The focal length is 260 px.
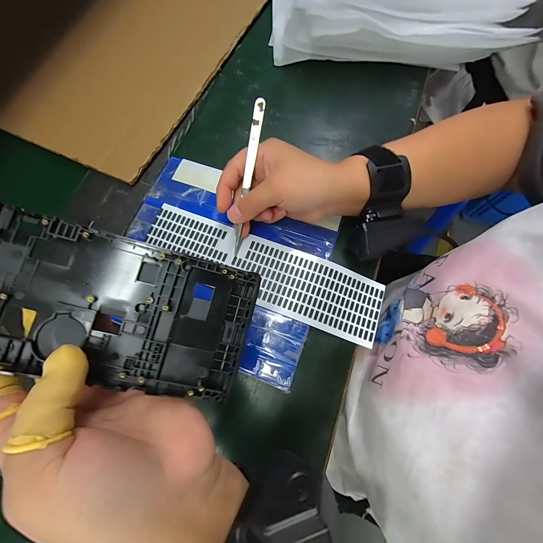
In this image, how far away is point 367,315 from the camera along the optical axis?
25.7 centimetres

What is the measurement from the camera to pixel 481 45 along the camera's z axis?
0.30 metres

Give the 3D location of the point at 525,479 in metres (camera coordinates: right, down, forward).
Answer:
(0.119, 0.097, 0.123)

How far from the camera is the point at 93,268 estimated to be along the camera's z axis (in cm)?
14.1

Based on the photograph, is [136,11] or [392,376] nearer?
[392,376]

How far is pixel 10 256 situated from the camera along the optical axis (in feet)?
0.43

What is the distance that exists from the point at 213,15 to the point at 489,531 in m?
0.60

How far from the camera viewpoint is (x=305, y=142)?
323mm

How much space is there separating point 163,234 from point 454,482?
0.29 meters

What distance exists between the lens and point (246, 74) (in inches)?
14.01

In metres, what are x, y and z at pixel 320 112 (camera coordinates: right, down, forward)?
(0.062, -0.202, 0.333)

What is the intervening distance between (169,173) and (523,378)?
0.35 m

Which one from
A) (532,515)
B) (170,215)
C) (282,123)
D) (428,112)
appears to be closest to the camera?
(532,515)

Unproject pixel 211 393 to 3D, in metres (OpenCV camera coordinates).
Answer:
(-0.032, 0.066, 0.142)

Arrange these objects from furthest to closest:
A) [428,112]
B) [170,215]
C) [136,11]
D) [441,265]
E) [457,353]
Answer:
[428,112] > [136,11] > [170,215] > [441,265] > [457,353]

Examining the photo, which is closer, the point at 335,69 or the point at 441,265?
the point at 441,265

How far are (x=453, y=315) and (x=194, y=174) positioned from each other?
11.23 inches

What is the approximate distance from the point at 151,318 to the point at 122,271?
3.0 cm

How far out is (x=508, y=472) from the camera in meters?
0.13

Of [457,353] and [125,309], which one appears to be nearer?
[125,309]

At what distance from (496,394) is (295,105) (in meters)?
0.35

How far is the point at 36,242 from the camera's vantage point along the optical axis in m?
0.14

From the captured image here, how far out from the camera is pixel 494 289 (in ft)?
0.60
